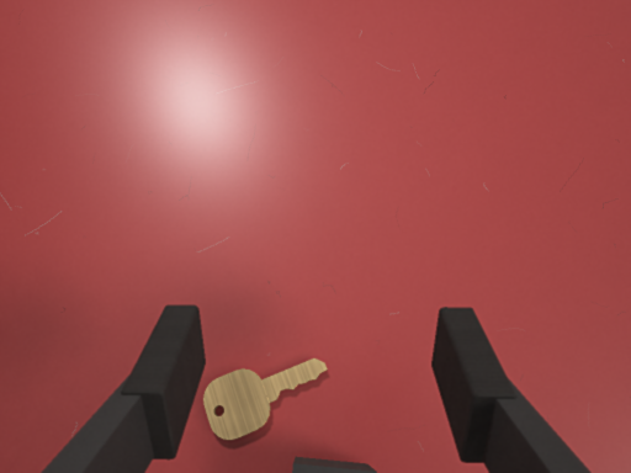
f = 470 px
Q: Camera distance of pixel (328, 27)? I need it in inches.
A: 9.6
Q: does the camera sit more than 12 inches from the key @ (252, 397)
A: No
Q: What's the depth to pixel (152, 280)? I need it in inches.
A: 7.7
Q: Please tell me the depth of pixel (452, 121) as seen from the camera. I need it in inches.
A: 8.9
Q: Depth of pixel (430, 65) from the viewer? I need it in inches.
A: 9.3
